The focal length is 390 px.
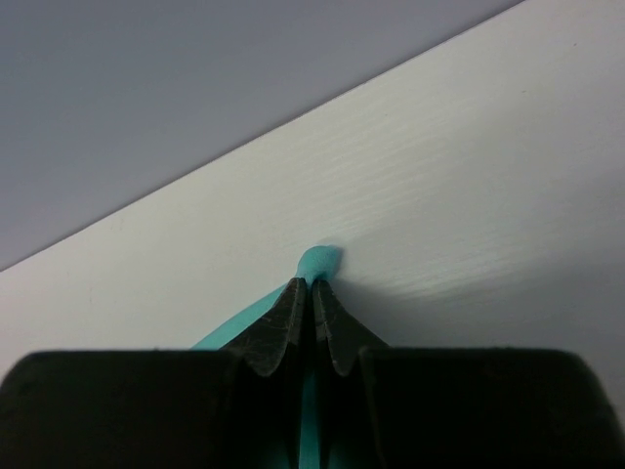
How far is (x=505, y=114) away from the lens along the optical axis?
0.123m

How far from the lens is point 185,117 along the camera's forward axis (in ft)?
0.550

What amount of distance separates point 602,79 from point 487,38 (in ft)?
0.122

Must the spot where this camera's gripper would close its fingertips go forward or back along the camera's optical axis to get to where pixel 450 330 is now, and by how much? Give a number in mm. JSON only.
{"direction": "back", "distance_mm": 26}

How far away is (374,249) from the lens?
13.9 cm

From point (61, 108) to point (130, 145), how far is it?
1.40 inches

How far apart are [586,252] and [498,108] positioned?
0.052 meters

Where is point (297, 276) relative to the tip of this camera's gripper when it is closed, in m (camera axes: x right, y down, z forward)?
(-0.002, -0.003, 0.004)

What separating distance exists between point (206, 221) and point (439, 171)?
4.26 inches

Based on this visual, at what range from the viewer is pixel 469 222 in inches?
4.87

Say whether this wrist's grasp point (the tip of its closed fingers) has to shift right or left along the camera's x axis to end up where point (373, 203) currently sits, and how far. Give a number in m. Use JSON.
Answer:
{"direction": "right", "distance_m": 0.026}

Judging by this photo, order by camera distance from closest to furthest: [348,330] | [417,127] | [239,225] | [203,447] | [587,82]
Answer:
[203,447], [348,330], [587,82], [417,127], [239,225]

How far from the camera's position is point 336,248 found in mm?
147

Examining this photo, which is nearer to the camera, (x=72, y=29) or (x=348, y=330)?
(x=348, y=330)

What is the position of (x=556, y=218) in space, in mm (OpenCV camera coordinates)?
(72, -5, 112)

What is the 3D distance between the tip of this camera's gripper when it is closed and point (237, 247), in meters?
0.039

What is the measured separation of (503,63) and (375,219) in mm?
66

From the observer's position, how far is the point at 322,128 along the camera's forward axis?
0.516 feet

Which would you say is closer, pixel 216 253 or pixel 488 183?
pixel 488 183

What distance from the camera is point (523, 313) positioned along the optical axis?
0.370 feet

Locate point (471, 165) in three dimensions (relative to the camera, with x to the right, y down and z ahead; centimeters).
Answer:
(5.3, -2.3, 12.6)

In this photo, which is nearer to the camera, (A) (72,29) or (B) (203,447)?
(B) (203,447)

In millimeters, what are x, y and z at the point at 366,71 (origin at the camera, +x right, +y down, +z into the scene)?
(22, -65, 151)

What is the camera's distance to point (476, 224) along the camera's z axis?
0.123 meters

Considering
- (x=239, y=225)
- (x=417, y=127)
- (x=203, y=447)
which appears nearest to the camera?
(x=203, y=447)

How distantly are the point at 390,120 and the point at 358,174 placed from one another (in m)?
0.023

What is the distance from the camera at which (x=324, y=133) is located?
157mm
